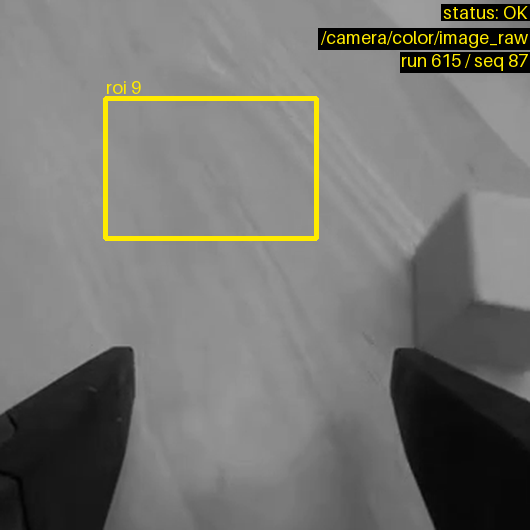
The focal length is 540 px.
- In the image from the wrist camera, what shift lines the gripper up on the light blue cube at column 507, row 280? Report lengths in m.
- 0.052 meters right, 0.015 meters up
